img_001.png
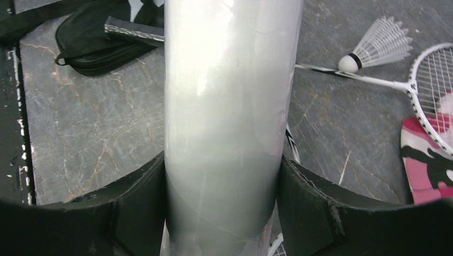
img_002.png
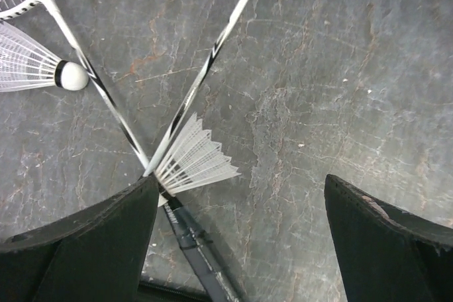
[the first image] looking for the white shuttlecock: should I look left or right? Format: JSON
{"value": "right"}
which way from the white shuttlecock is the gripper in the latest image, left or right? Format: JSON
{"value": "right"}
